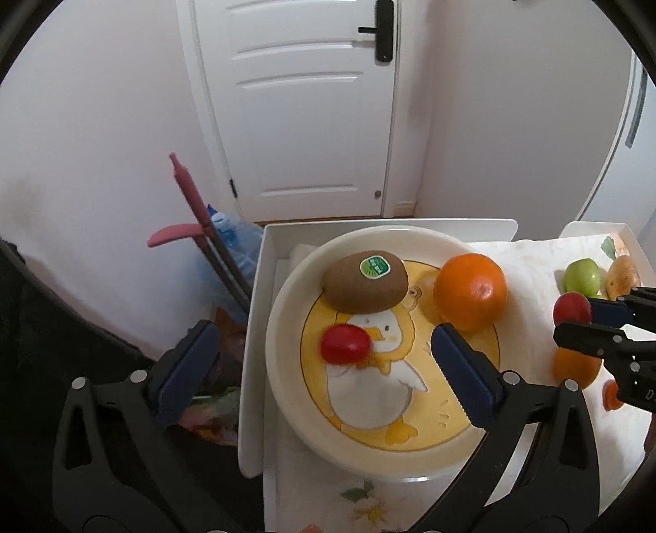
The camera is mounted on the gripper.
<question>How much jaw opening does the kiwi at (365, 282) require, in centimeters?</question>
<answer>roughly 6.2 centimeters</answer>
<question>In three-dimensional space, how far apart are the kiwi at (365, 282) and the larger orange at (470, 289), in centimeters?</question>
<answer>roughly 7.4 centimeters</answer>
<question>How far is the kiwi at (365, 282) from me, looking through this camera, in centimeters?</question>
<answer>roughly 16.8 centimeters</answer>
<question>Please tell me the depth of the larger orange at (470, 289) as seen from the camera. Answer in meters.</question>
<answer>roughly 0.150 meters</answer>
